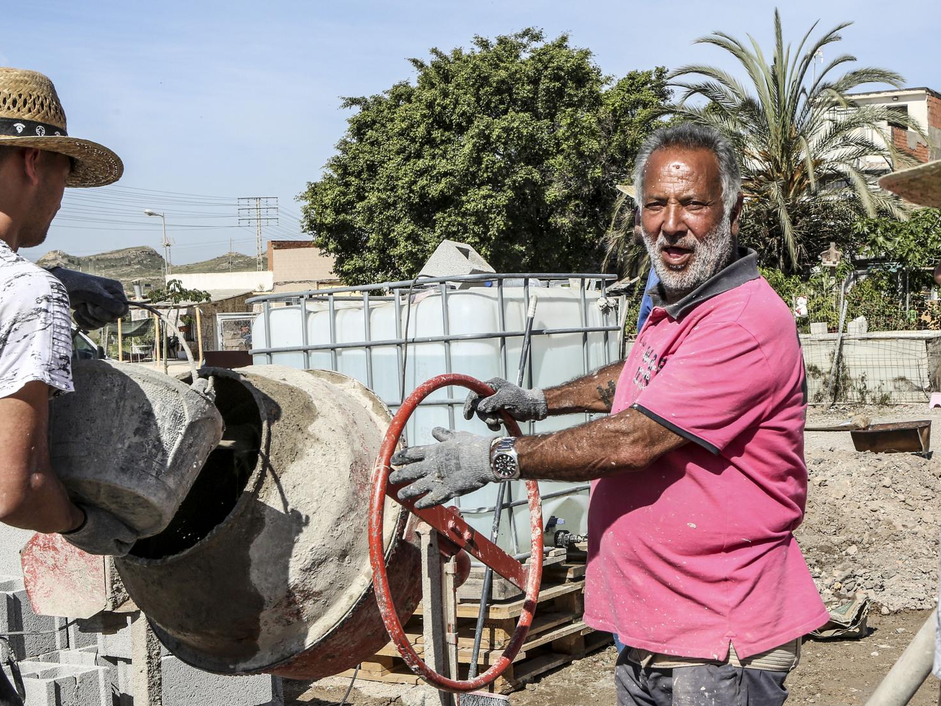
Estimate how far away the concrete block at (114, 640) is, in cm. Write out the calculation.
Edges: (116, 613), (116, 658)
Actual span ≈ 18.9 cm
Span in the image = 658 - 613 = 45 px
Focal length ≈ 990 px
Depth = focal length × actual span / span in the image = 990 × 18.9 / 45 = 415.8 cm
